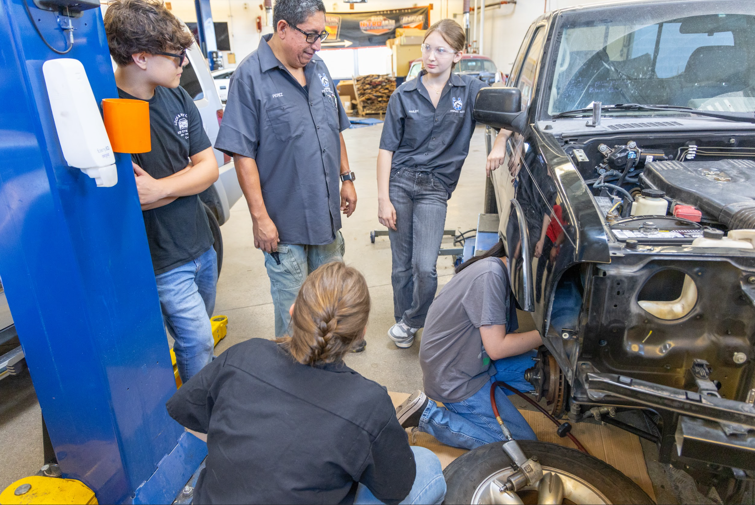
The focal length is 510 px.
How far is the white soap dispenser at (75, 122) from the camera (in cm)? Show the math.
Edges: (58, 58), (98, 187)
Physical size ≈ 35.9 cm
Apparent size = √((98 - 58)² + (187 - 58)²) = 135 px
Depth = focal length · physical size / apparent size = 510 · 35.9 / 135 = 135.6 cm
